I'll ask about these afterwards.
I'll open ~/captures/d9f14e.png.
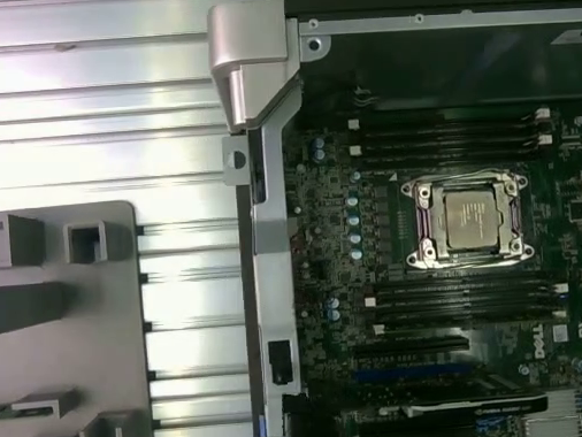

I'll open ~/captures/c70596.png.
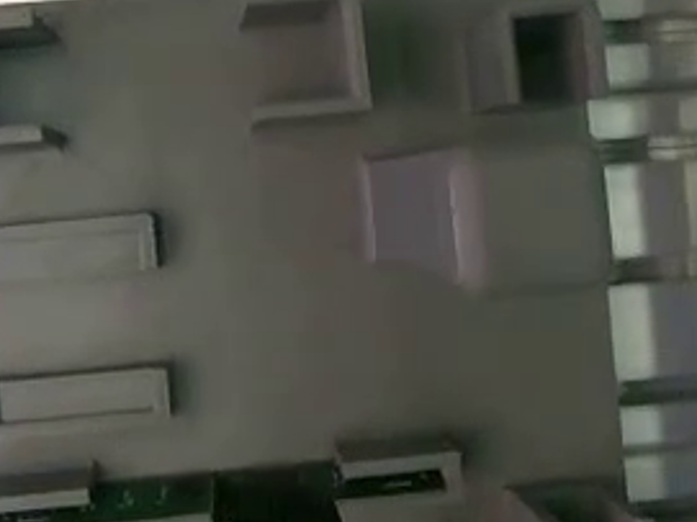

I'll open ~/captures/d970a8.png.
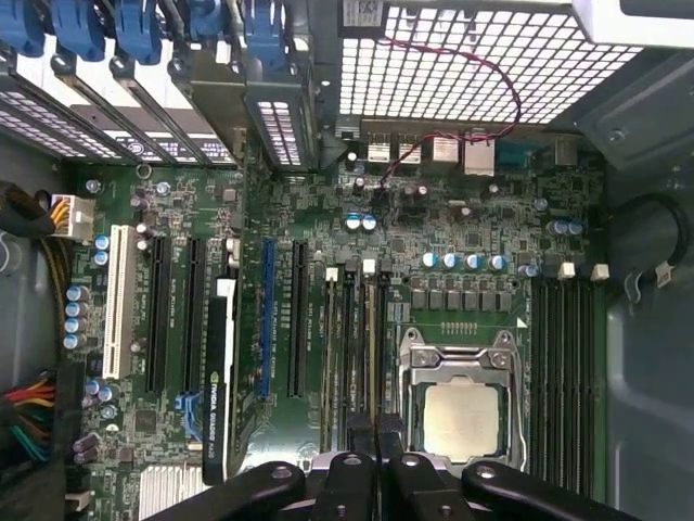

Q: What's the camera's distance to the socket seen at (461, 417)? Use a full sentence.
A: The socket seen at (461, 417) has a depth from the camera of 24.6cm.
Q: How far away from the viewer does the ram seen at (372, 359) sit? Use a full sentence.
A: The distance from the camera to the ram seen at (372, 359) is 25.1cm.
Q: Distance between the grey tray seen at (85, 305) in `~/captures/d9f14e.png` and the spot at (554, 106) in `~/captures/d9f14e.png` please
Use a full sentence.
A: distance from the grey tray seen at (85, 305) in `~/captures/d9f14e.png` to the spot at (554, 106) in `~/captures/d9f14e.png` is roughly 41.1cm
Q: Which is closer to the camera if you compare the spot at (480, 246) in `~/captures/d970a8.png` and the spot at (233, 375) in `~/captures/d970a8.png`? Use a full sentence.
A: When the spot at (480, 246) in `~/captures/d970a8.png` and the spot at (233, 375) in `~/captures/d970a8.png` are compared by distance to the camera, the closer is the spot at (233, 375) in `~/captures/d970a8.png`.
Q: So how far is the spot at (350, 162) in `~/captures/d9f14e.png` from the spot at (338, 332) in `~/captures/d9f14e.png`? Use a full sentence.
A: A string stretched from the spot at (350, 162) in `~/captures/d9f14e.png` to the spot at (338, 332) in `~/captures/d9f14e.png` would measure 13.3cm.
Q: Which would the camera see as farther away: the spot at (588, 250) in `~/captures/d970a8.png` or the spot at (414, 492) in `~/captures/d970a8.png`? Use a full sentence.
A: Between the spot at (588, 250) in `~/captures/d970a8.png` and the spot at (414, 492) in `~/captures/d970a8.png`, the object deeper in the scene is the spot at (588, 250) in `~/captures/d970a8.png`.
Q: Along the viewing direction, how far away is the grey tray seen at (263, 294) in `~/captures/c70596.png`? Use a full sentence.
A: Looking through the camera, the grey tray seen at (263, 294) in `~/captures/c70596.png` is about 32.7cm away.
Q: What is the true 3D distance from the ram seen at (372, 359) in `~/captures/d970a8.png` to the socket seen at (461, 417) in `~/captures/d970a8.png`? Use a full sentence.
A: Measured in 3D, the distance from the ram seen at (372, 359) in `~/captures/d970a8.png` to the socket seen at (461, 417) in `~/captures/d970a8.png` is 6.0cm.
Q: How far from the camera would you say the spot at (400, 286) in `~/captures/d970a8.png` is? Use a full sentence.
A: In camera coordinates, the spot at (400, 286) in `~/captures/d970a8.png` has a depth of 25.7cm.
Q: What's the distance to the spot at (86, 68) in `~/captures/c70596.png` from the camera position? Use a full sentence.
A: Along the camera's viewing axis, the spot at (86, 68) in `~/captures/c70596.png` is 31.4cm out.
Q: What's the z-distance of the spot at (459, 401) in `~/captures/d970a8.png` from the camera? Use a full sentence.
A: Relative to the camera, the spot at (459, 401) in `~/captures/d970a8.png` sits at a depth of 24.7cm.
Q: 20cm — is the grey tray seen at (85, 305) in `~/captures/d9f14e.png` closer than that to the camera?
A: nope
